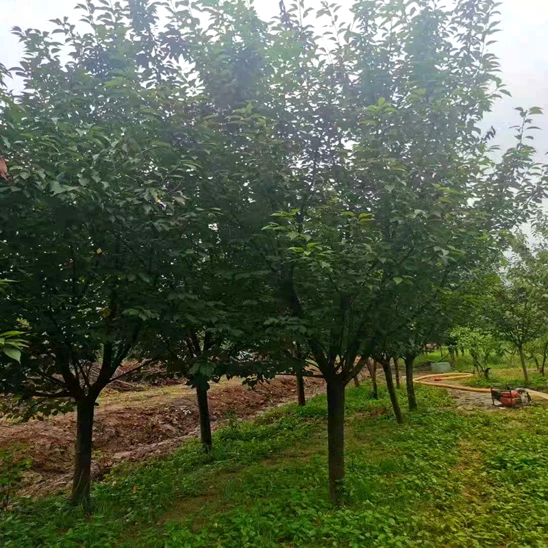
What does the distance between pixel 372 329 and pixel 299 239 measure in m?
1.74

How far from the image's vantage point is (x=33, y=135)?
421cm

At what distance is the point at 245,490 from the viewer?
6379mm

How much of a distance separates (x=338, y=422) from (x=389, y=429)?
506 centimetres

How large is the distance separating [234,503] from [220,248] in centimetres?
367

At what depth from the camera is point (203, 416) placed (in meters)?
9.70

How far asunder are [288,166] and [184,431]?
11.6 m

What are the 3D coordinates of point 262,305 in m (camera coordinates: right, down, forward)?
(-0.16, 0.41, 5.39)

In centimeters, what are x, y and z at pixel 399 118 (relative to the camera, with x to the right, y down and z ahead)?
(159, -198, 520)

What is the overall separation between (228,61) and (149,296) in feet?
10.9

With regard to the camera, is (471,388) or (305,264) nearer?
(305,264)

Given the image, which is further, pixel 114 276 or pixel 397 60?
pixel 397 60

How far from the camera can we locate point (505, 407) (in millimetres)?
12562

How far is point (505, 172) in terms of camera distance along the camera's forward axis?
6.06 m

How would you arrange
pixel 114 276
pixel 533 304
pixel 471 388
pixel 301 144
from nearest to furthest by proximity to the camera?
pixel 114 276
pixel 301 144
pixel 533 304
pixel 471 388

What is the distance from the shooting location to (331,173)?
17.4 ft

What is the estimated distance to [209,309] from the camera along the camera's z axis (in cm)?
468

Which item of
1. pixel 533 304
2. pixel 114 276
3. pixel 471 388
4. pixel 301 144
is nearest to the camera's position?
pixel 114 276

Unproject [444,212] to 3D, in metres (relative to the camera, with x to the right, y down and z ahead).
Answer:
(1.88, -0.68, 4.51)

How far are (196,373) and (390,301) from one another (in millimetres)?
2558

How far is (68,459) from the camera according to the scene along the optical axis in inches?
413

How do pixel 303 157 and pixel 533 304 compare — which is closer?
pixel 303 157

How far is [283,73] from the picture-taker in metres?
5.83
